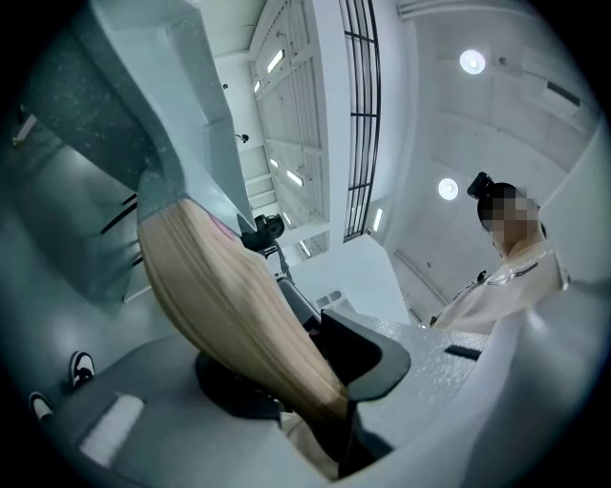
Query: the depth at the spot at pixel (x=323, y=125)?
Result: about 192.9 centimetres
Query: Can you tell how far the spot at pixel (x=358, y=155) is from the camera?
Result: about 256.3 centimetres
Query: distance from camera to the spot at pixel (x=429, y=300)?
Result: about 438.4 centimetres
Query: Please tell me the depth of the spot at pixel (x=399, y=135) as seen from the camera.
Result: about 264.8 centimetres
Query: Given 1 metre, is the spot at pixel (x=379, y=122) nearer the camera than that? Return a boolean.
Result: false
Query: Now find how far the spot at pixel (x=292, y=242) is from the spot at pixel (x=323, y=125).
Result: about 229.3 centimetres
